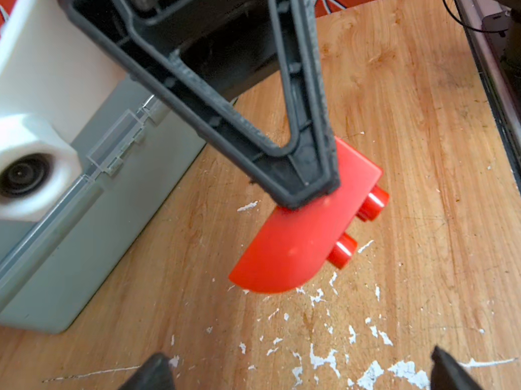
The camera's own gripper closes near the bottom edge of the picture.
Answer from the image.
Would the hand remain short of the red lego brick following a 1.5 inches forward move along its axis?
no
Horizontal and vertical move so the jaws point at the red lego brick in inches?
right: 0.1 and up: 1.2
